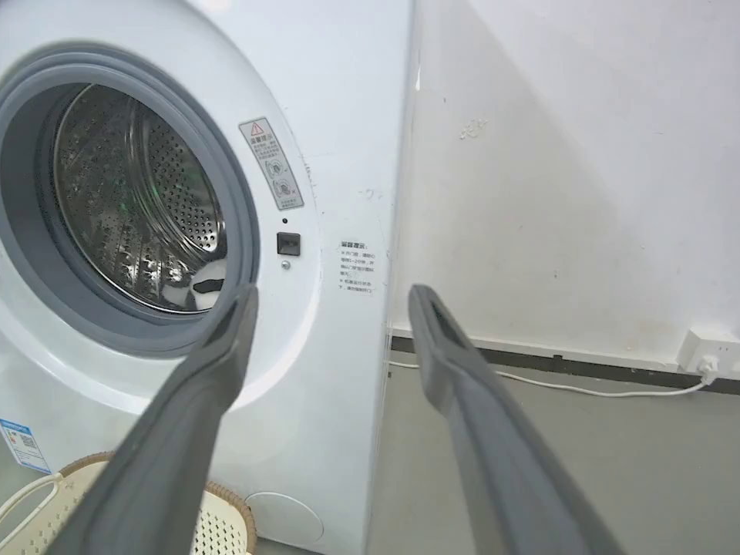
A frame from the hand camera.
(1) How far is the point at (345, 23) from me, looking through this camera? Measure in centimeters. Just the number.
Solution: 29.0
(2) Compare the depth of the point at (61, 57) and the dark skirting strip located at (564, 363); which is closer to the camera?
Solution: point at (61, 57)
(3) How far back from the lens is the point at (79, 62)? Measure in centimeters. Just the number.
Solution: 34.8
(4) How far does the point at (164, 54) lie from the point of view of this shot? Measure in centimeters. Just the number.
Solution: 33.5
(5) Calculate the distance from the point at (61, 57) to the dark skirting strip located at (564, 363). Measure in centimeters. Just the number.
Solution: 104.0
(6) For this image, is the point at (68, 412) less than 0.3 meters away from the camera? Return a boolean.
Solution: false
